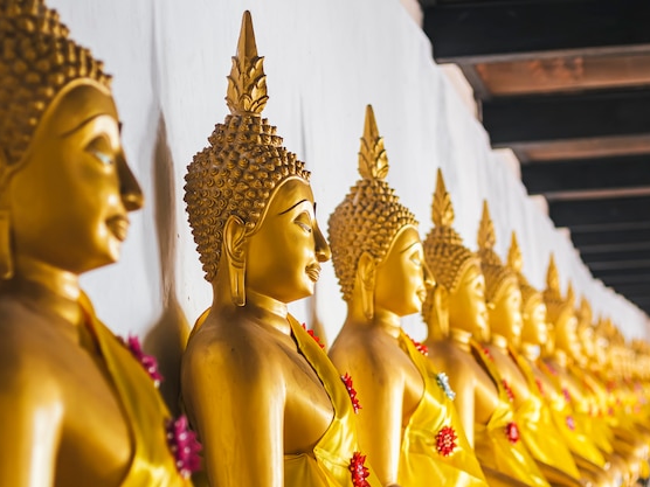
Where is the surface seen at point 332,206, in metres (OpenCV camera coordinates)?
(0.02, -0.10, 3.21)

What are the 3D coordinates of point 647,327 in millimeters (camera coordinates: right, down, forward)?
(4717, 1233, 17694)

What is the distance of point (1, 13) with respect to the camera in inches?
56.5

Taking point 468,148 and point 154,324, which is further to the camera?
point 468,148

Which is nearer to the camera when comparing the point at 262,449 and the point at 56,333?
the point at 56,333

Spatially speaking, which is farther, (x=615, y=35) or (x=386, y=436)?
(x=615, y=35)

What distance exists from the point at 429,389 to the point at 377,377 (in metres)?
0.25

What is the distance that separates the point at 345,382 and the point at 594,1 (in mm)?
2724

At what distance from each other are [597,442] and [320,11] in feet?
8.17

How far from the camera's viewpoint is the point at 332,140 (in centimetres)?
328

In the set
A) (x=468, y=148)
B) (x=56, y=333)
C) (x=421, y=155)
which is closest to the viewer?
(x=56, y=333)

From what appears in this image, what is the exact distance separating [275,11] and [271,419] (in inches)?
51.2

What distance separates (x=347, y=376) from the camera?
2.44m

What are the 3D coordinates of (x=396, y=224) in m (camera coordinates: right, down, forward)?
(0.16, -0.04, 2.74)

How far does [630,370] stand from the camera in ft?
29.1

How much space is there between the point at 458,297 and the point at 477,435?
386 millimetres

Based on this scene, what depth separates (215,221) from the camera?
79.2 inches

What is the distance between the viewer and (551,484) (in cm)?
354

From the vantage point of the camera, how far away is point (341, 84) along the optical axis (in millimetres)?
3422

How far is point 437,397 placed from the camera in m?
2.80

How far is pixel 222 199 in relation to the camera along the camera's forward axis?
200 centimetres

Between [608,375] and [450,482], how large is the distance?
4.36 m

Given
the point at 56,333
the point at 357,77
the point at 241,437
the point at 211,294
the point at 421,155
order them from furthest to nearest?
1. the point at 421,155
2. the point at 357,77
3. the point at 211,294
4. the point at 241,437
5. the point at 56,333
